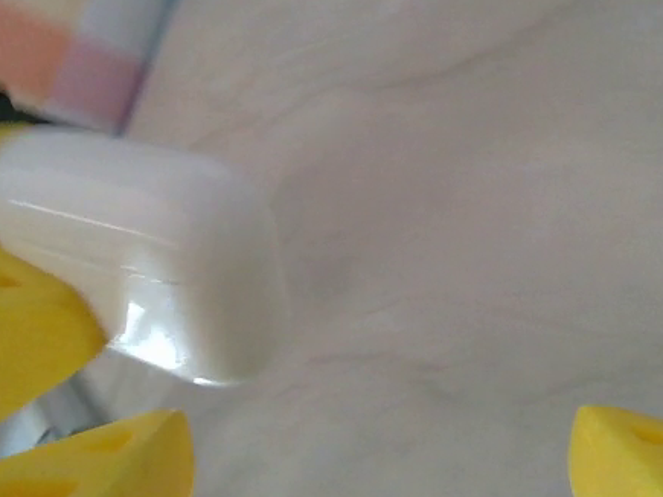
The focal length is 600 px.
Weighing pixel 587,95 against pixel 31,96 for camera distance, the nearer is pixel 587,95.
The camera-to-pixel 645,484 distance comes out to 67 mm.
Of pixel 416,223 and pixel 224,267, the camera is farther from pixel 416,223.
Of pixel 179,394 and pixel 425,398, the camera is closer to pixel 425,398.
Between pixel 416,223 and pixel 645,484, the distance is 292 mm.
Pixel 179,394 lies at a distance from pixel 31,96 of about 400 mm.
